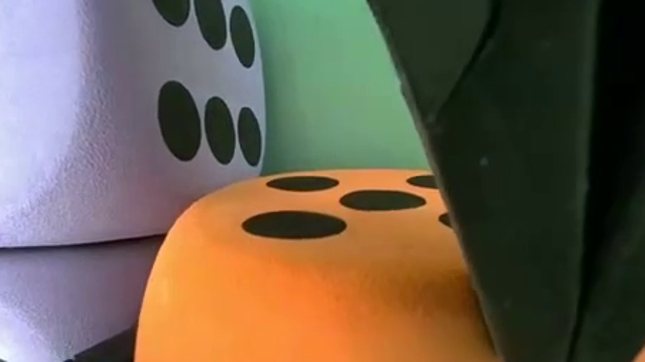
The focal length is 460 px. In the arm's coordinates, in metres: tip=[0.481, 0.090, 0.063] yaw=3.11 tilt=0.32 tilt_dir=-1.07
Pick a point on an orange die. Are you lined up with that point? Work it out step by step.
Orange die: at (339, 329)
Spot straight below the gripper: (371, 313)
Offset right in the picture: about 0.000 m
Offset up in the picture: about 0.010 m (measured in the arm's xy plane; from this camera angle, the point appears below the landing spot)
Picture right, in the arm's axes = (cos(yaw), sin(yaw)) = (cos(3.11), sin(3.11)) = (-1.000, 0.032)
Picture up, in the arm's axes = (-sin(yaw), cos(yaw)) = (-0.032, -1.000)
Move = offset right * picture right + offset up * picture up = 0.000 * (-1.000, 0.032) + 0.010 * (-0.032, -1.000) = (0.000, -0.010) m
New position = tip + move = (0.481, 0.090) + (0.000, -0.010) = (0.481, 0.080) m
Length of the move = sqrt(0.000^2 + (-0.010)^2) = 0.010 m
Lined up (within 0.02 m)? 0.010 < 0.02, so yes
